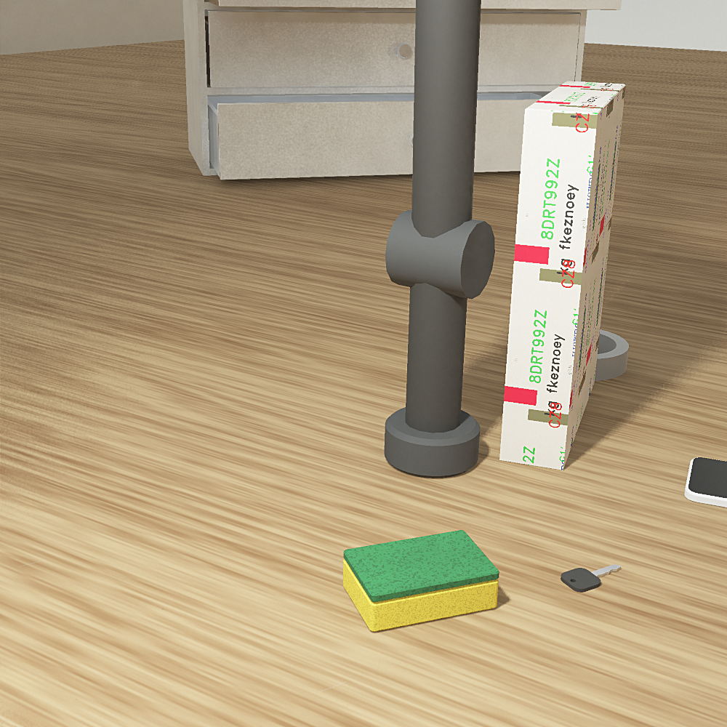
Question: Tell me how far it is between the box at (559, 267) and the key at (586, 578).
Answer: 243 mm

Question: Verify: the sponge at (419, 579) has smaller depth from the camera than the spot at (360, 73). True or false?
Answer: true

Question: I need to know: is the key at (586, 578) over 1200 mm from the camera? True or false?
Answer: false

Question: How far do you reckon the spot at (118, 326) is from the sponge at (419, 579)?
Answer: 638 mm

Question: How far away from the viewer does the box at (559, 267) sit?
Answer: 827 mm

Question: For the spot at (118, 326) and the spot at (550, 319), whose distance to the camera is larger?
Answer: the spot at (118, 326)

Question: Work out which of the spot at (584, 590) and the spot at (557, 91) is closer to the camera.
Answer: the spot at (584, 590)

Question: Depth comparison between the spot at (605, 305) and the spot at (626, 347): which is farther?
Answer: the spot at (605, 305)

